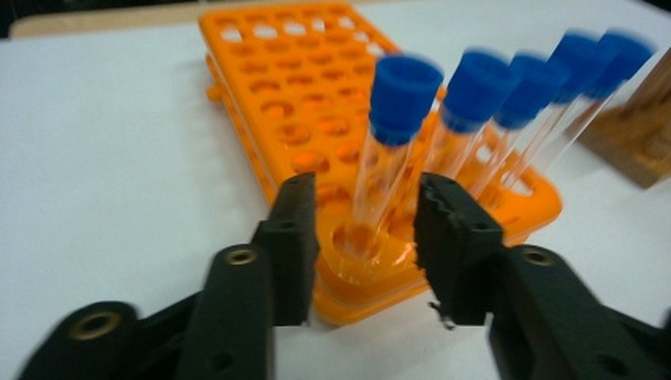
Operator: From the viewpoint of someone standing in front of the camera but facing toward the lens, on which side, left or right, does the blue-capped tube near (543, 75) sit relative to the blue cap near (409, 78)?
Robot: left
Operator: After turning the image a quarter turn counterclockwise, would the blue cap near (409, 78) sit above or below the blue-capped tube?
Robot: below
